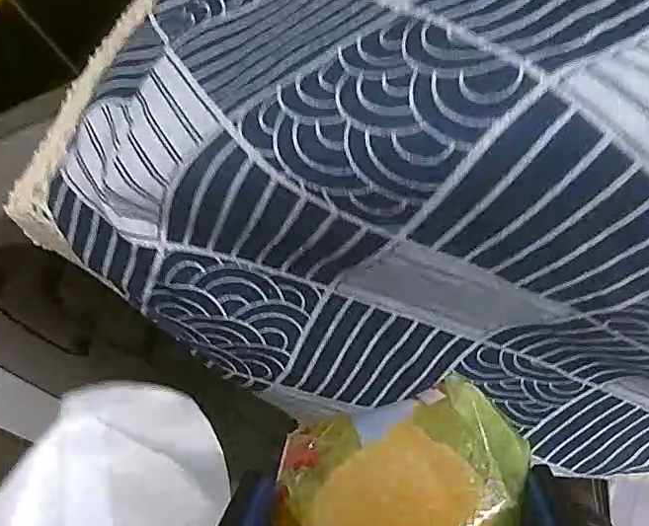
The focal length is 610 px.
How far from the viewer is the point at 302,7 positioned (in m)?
0.232

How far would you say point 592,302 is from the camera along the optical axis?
0.191 metres

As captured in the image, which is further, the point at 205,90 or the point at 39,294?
the point at 39,294

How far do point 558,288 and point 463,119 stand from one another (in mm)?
69

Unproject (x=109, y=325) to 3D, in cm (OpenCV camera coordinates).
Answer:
(-17.3, 4.6, 46.4)

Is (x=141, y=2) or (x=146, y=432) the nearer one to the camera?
(x=146, y=432)

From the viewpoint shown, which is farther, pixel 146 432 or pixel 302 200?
pixel 302 200

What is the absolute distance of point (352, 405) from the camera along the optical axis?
312 millimetres

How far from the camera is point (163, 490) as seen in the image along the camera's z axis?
164 mm

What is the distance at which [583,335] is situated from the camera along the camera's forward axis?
0.222m

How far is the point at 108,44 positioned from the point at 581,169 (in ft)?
0.855

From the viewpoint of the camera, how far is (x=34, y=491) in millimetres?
151

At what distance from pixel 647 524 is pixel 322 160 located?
843mm

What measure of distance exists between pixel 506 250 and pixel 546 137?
0.044 meters

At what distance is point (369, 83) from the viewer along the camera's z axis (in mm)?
181

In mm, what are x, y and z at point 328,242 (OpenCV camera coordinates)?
(1, -7, 209)

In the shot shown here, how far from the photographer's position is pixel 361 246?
203 mm
